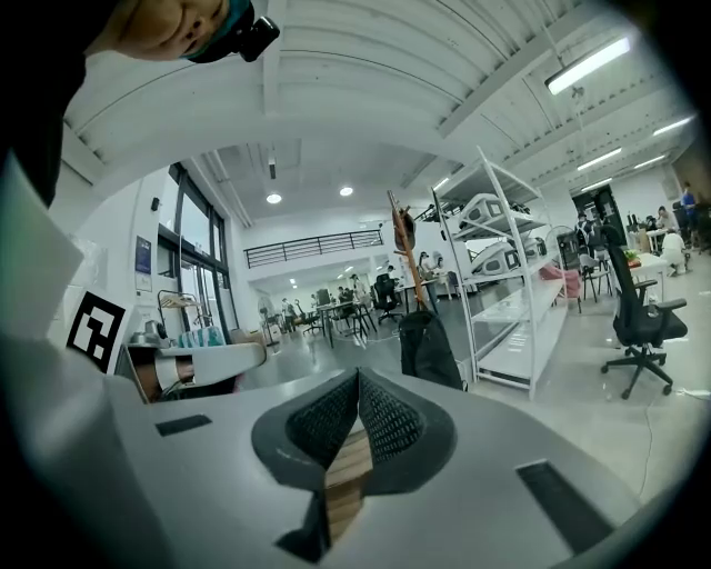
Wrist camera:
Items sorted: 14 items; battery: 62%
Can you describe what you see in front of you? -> A bright, open workspace with a high white ceiling, where people are around desks in the background, with a white shelving unit, office chairs and a black bag nearer to my gripper.
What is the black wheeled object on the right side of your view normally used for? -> Sitting on
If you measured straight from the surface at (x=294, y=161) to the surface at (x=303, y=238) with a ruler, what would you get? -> Around 2.89 m
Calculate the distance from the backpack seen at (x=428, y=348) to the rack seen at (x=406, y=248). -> Around 0.56 m
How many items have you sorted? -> 14 items
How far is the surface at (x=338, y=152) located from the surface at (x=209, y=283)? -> Around 5.30 m
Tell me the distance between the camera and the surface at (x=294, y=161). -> Around 4.41 m
